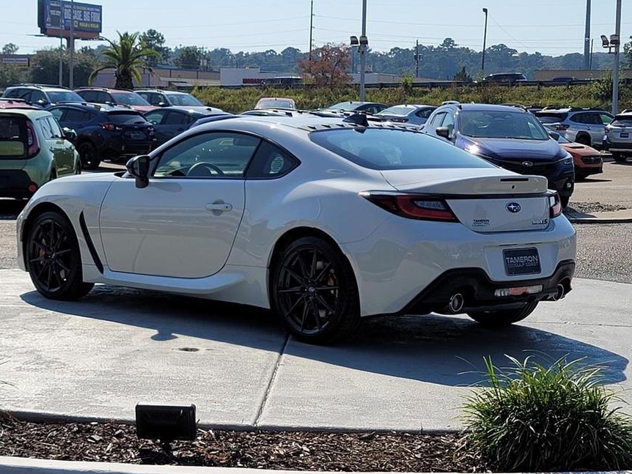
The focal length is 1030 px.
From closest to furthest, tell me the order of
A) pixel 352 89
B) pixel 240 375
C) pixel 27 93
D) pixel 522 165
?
pixel 240 375
pixel 522 165
pixel 27 93
pixel 352 89

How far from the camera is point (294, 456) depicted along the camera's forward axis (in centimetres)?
474

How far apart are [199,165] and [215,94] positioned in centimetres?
5614

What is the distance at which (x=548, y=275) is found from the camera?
22.6 ft

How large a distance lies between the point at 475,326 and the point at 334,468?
3.52 m

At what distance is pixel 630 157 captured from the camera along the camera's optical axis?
111 ft

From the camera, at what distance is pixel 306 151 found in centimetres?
718

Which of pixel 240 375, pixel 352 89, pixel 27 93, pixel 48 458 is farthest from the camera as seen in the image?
pixel 352 89

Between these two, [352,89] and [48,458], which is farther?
[352,89]

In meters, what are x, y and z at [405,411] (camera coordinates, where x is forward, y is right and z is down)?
(5.47, 0.47, 0.93)

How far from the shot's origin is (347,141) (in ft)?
24.3

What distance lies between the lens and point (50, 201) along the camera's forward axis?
8.35m

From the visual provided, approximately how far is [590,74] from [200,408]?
7883 centimetres

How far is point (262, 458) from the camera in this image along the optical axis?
4691mm

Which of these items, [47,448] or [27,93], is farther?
[27,93]

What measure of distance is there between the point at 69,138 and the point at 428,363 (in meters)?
11.7

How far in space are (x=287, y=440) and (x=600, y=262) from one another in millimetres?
7237

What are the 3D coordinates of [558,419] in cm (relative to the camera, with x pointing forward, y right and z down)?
(464, 109, 82)

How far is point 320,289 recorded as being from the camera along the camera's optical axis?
682 cm

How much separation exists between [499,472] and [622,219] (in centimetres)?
1147

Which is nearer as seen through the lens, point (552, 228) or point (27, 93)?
point (552, 228)

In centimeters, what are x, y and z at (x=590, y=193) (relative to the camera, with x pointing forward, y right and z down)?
(2047, 546, -87)

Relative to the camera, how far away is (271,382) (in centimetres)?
599
